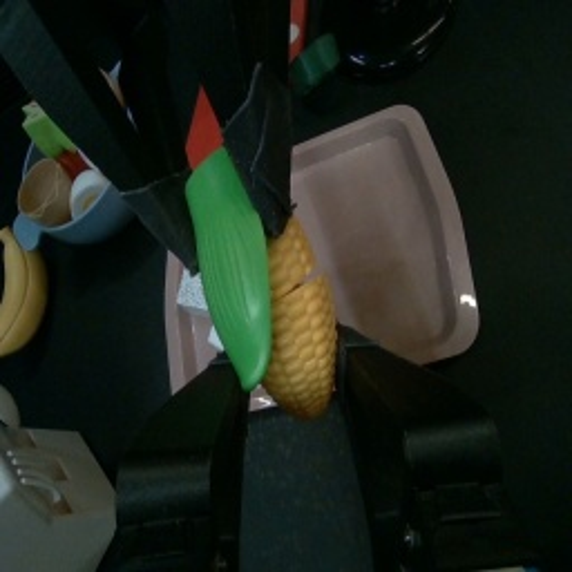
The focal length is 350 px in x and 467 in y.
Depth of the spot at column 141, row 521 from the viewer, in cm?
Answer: I'd say 6.9cm.
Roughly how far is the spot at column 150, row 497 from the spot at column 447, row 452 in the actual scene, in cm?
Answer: Approximately 6.1cm.
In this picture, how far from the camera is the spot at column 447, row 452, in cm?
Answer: 7.2cm from the camera.
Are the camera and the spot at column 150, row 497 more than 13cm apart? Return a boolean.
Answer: false
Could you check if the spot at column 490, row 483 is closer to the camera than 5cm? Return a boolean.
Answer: false
